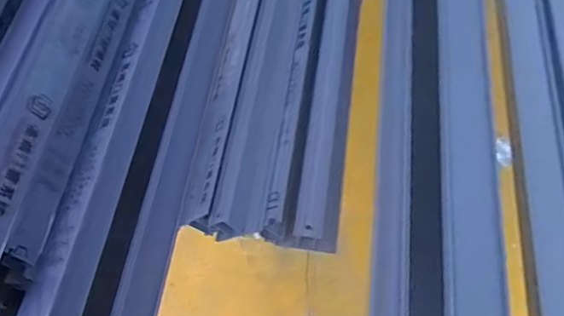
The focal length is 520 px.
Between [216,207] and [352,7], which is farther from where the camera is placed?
[352,7]

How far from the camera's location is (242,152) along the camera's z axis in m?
0.532

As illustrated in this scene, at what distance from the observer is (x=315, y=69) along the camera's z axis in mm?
604

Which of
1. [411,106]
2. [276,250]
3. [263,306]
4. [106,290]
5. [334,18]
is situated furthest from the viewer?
[276,250]

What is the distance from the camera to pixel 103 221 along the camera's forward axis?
1.433 feet

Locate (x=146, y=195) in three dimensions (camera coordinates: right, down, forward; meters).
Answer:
(-0.132, 0.036, 0.491)

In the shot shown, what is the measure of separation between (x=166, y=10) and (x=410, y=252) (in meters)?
0.363

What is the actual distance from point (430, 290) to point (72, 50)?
38.7 centimetres

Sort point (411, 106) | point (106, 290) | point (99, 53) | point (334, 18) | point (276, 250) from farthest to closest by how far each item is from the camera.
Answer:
point (276, 250)
point (334, 18)
point (411, 106)
point (99, 53)
point (106, 290)

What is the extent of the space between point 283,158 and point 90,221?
0.203 metres

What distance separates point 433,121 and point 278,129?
6.31 inches

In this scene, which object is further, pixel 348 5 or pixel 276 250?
pixel 276 250

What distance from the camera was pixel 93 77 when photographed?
50.3cm

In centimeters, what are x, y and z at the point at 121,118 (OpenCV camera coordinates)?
(-15.3, -3.7, 48.4)

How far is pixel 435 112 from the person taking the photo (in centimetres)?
57.2

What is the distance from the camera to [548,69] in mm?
654

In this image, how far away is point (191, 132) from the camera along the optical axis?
571 millimetres

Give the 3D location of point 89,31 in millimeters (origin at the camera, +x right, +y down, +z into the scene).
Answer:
(-187, -122, 497)

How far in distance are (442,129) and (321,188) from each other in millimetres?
139

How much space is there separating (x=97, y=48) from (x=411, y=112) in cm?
32.9

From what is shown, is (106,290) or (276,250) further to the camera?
(276,250)

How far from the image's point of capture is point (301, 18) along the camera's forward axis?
25.37 inches

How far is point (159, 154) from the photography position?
520 millimetres
